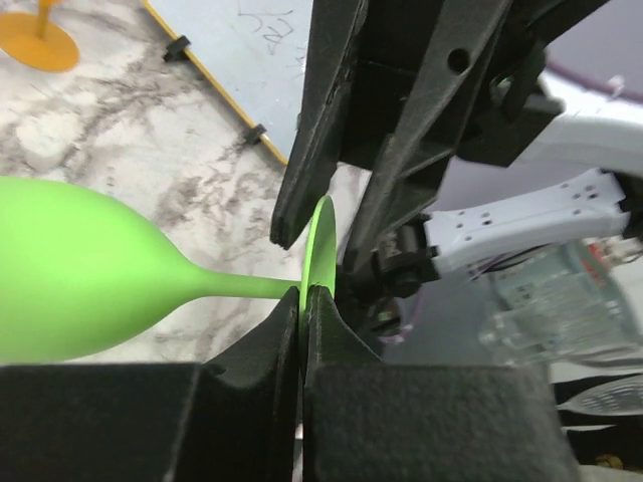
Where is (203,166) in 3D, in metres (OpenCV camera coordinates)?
(-0.151, -0.099, 0.487)

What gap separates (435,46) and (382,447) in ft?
0.455

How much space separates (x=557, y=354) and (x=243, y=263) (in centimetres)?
62.5

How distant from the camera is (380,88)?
17.2 cm

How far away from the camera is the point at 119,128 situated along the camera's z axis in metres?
0.432

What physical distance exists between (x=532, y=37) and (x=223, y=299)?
1.165ft

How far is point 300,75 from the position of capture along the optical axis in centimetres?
56.4

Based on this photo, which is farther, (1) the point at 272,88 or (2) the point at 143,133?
(1) the point at 272,88

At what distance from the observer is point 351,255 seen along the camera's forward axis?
0.129 meters

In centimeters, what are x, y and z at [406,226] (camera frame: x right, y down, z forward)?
(9.6, -2.3, 46.4)

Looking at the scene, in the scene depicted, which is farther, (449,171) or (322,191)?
(449,171)

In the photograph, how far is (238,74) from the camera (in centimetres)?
53.4

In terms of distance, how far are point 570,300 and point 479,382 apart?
79.0cm

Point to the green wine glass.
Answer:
(81,272)

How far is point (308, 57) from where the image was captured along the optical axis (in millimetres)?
142

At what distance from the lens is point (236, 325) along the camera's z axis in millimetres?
425

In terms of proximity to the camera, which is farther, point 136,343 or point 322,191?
point 136,343

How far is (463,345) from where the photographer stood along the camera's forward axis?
693 millimetres
